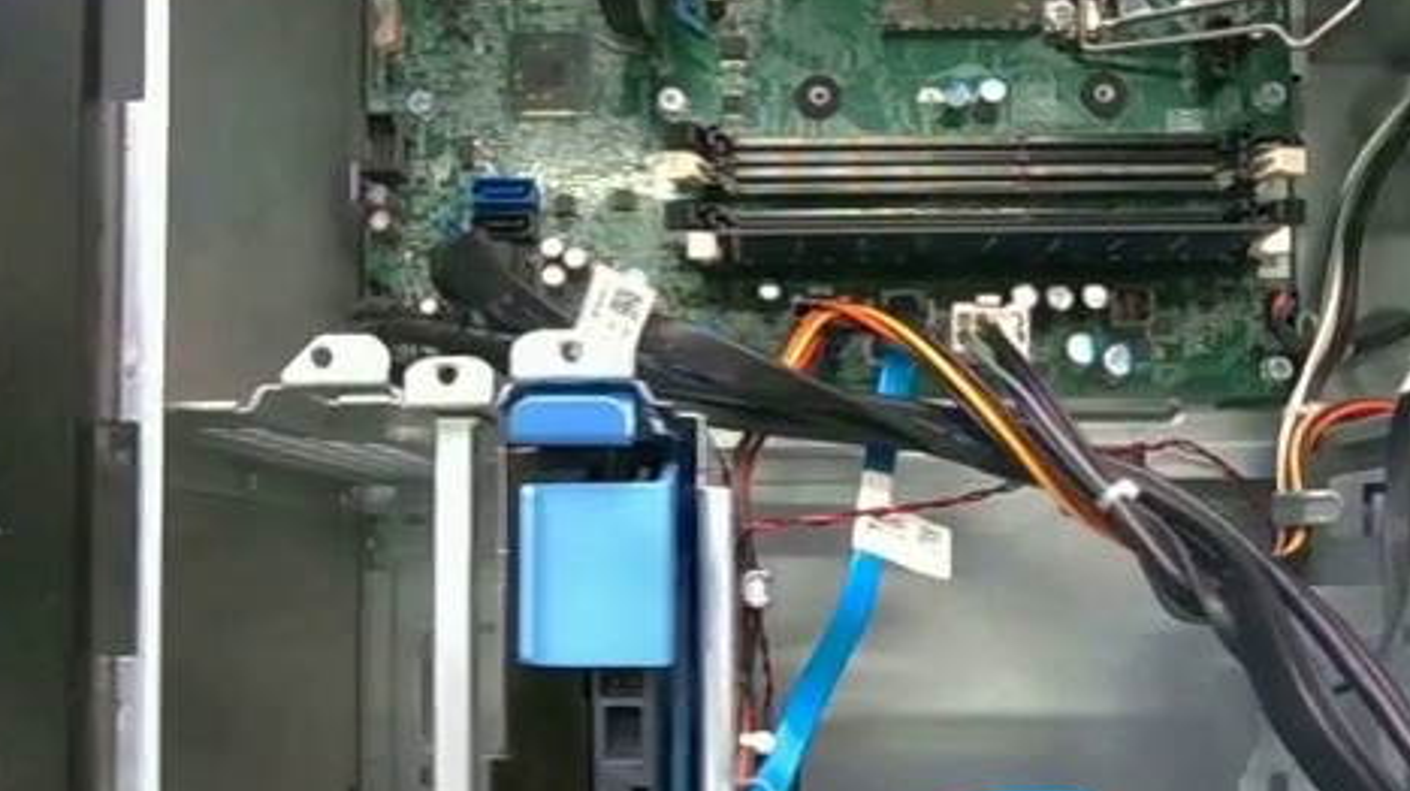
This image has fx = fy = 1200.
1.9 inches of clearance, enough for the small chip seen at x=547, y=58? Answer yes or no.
Yes
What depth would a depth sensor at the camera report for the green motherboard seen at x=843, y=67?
12.4 inches, roughly.
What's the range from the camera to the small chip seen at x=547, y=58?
I'd estimate 12.4 inches.
